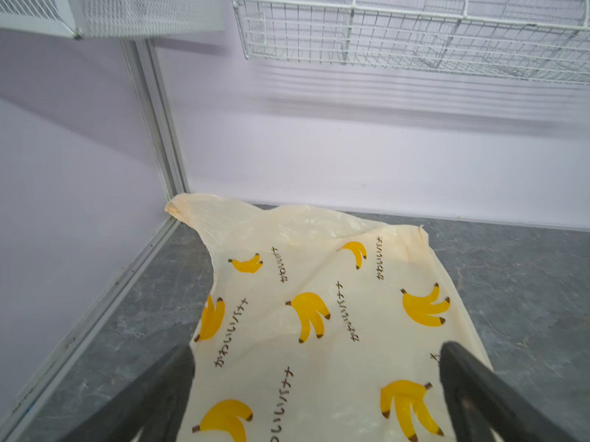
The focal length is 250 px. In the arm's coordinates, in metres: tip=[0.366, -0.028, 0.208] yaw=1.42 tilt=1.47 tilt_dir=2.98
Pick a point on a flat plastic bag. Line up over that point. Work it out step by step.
Flat plastic bag: at (316, 268)
Where the gripper would land: below the picture
Offset right in the picture ~ 0.026 m
Offset up in the picture ~ 0.237 m
Picture right, in the arm's axes = (cos(yaw), sin(yaw)) = (cos(1.42), sin(1.42)) = (0.150, 0.989)
Picture up, in the arm's axes = (-sin(yaw), cos(yaw)) = (-0.989, 0.150)
Move = offset right * picture right + offset up * picture up = 0.026 * (0.150, 0.989) + 0.237 * (-0.989, 0.150) = (-0.230, 0.061) m
Goal = tip + move = (0.366, -0.028) + (-0.230, 0.061) = (0.136, 0.033) m
Distance to move = sqrt((-0.230)**2 + 0.061**2) = 0.238 m
Already lined up (within 0.02 m)? 0.238 >= 0.02, so no
